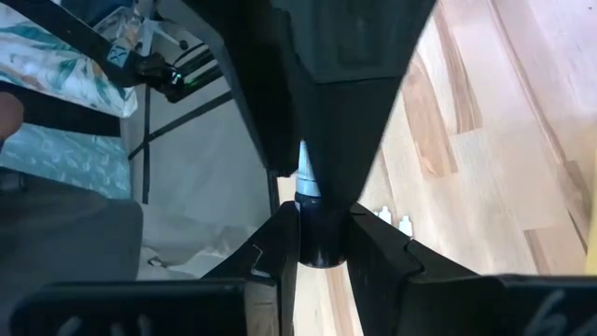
How much extra distance from the camera does point (338, 118) have compared with point (493, 312)?
=> Roughly 3.3 cm farther from the camera.
How much extra distance from the camera does point (147, 159) have compared with point (480, 197)?
=> Roughly 189.4 cm farther from the camera.
How much extra distance from the camera does point (474, 150) have compared with point (232, 80)?
=> Roughly 27.0 cm farther from the camera.
Point (91, 136) is how far from the camera?
=> It's about 214.0 cm away.
If you measured straight from point (493, 312) to point (474, 150) with a ruler, what would you get?
=> Estimated: 38.9 cm.
